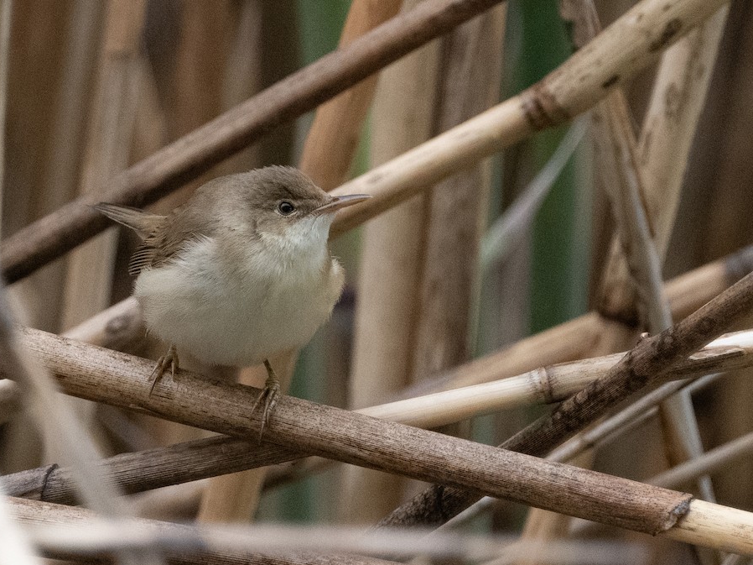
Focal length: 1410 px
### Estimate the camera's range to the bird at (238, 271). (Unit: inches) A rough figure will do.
~13 in

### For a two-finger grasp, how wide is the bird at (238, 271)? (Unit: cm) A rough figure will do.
~4 cm

